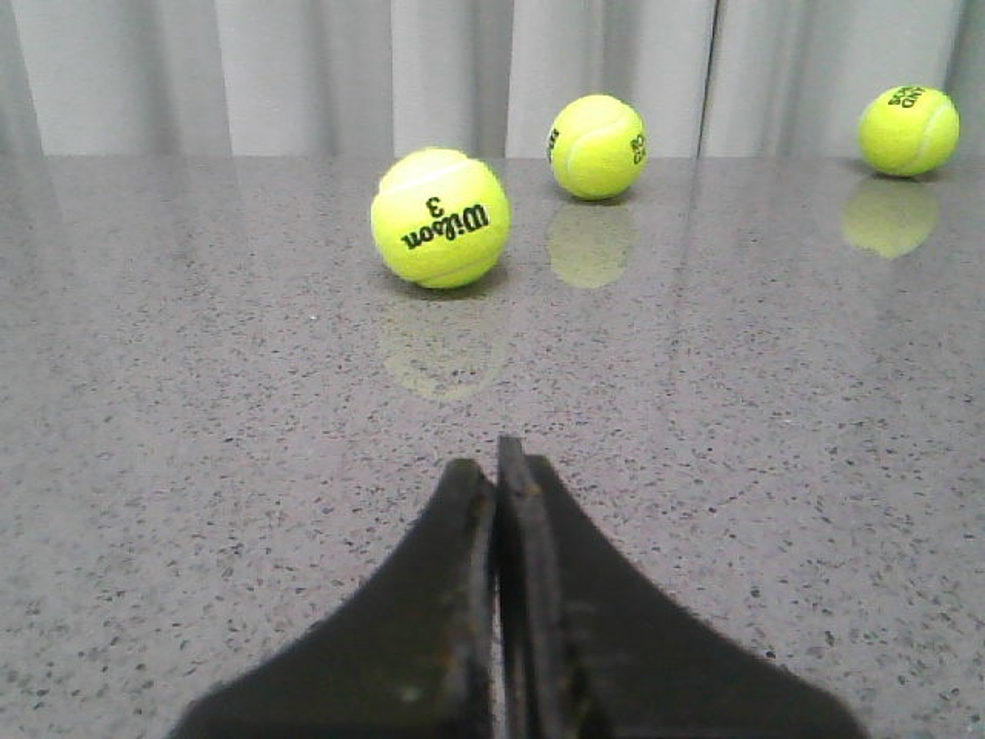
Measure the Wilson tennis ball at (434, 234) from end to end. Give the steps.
True size ≈ 6.7 cm
Endpoints: (417, 282), (463, 155)
Size in the image = √((463 − 417)² + (282 − 155)²) = 135 px
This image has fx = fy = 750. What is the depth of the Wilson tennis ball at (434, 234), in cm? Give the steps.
Depth = focal length × true size ÷ size in the image = 750 × 6.7 ÷ 135 = 37.2 cm
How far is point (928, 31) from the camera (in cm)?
60.9
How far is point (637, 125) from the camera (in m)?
0.515
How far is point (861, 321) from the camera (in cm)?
35.8
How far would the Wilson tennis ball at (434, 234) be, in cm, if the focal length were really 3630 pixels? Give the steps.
Depth = focal length × true size ÷ size in the image = 3630 × 6.7 ÷ 135 = 180.2 cm
